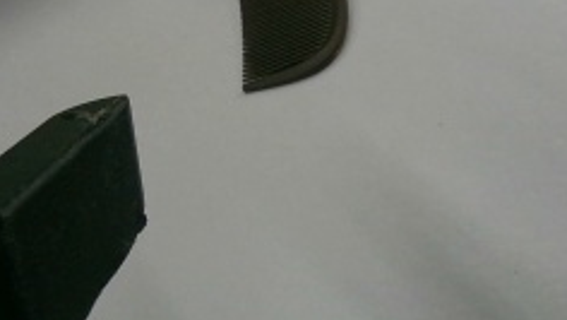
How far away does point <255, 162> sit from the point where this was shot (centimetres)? About 20.2cm
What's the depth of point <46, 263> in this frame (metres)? About 0.074m
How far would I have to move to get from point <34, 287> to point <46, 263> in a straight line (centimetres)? About 0.3cm
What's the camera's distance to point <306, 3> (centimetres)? About 23.7cm
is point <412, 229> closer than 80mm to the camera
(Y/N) N
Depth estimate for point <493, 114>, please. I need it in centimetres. About 17.9cm
